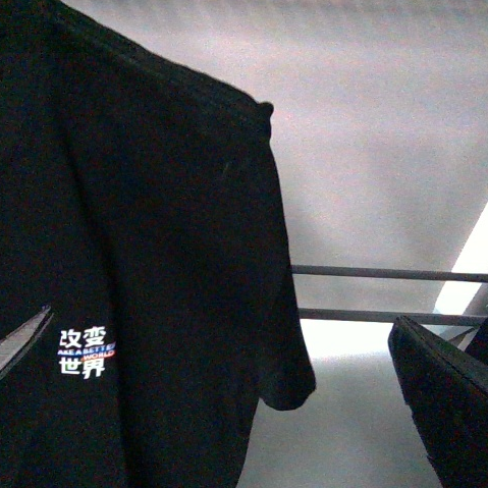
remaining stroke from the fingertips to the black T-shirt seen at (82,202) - 13.5 cm
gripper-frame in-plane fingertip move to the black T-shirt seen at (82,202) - left 6.8 cm, down 2.6 cm
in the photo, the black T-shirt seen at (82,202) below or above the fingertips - above
